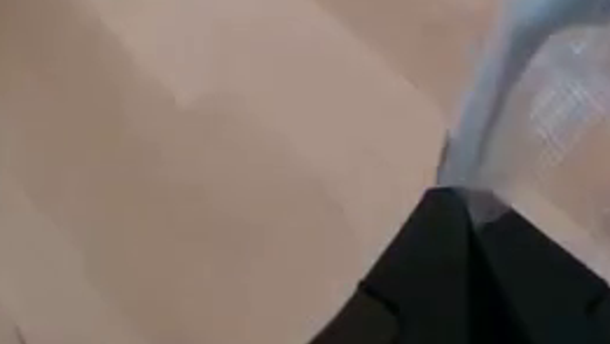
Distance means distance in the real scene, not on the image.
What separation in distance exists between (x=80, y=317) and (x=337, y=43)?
196mm

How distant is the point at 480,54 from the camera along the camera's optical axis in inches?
15.43

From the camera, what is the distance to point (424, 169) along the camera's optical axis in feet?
1.26

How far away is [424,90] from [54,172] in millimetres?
212

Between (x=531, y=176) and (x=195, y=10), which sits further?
(x=195, y=10)

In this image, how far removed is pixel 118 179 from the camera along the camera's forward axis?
43.3 cm

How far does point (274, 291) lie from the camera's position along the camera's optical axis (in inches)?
15.38

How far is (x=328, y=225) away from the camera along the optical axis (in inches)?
15.40

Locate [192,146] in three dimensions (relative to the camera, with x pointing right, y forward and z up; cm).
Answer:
(-6.0, 42.5, 1.5)

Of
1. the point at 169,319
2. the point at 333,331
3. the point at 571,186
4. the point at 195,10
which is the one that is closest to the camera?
the point at 333,331

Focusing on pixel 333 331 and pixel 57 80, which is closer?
pixel 333 331

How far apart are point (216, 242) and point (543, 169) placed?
17.1cm

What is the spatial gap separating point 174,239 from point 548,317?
35.7 cm

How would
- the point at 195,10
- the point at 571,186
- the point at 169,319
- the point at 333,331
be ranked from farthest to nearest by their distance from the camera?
1. the point at 195,10
2. the point at 169,319
3. the point at 571,186
4. the point at 333,331

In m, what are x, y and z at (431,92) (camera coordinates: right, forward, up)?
(0.067, 0.393, 0.042)

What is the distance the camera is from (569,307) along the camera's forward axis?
0.07 m

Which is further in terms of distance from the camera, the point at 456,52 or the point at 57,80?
the point at 57,80

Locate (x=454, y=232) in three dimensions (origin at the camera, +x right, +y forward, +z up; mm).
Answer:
(17, 88, -7)

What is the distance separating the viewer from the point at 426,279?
7.7 centimetres

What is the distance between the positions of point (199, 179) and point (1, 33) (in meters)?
0.17

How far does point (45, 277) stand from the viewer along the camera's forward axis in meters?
0.43

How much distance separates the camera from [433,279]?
7.7cm

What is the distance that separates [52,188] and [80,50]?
0.274ft
